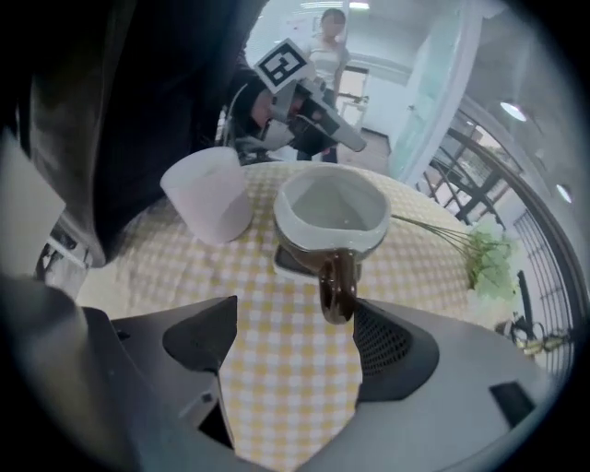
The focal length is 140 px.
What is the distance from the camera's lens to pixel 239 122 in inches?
7.54

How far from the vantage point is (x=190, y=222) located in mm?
134

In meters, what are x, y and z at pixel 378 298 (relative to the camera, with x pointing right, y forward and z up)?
(0.092, 0.133, -0.073)

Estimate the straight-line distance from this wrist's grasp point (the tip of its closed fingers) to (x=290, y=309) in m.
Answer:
0.03

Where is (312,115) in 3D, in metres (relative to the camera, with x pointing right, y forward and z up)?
(0.022, 0.149, 0.152)

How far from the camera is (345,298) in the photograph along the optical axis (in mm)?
74

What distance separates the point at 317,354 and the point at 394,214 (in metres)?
0.23

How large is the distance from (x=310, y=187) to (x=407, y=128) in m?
2.12

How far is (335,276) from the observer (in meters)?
0.08

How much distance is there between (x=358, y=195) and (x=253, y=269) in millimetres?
134

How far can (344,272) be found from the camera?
78 mm

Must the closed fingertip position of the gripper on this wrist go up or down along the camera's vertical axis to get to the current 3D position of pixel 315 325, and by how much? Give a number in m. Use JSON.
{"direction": "down", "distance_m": 0.037}

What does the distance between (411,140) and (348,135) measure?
1.68 m

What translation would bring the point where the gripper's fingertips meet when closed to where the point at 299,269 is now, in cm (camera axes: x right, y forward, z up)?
(1.0, 2.8, 1.7)

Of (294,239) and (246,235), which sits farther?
(246,235)

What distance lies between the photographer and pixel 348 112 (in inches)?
97.10

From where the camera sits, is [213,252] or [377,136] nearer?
[213,252]

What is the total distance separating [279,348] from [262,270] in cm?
8.1

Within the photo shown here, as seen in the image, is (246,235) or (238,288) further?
(246,235)

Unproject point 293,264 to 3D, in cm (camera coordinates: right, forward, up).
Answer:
(-0.2, 13.8, -3.2)

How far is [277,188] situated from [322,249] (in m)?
0.18

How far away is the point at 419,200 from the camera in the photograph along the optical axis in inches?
9.39

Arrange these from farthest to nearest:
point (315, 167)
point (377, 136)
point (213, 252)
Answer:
point (377, 136) > point (213, 252) > point (315, 167)

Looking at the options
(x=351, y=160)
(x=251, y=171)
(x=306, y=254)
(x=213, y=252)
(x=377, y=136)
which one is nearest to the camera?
(x=306, y=254)

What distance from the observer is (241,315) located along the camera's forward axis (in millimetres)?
121

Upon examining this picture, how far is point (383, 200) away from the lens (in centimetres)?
10.2

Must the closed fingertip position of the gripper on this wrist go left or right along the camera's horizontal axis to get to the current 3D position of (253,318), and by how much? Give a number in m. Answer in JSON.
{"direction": "left", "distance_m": 0.035}
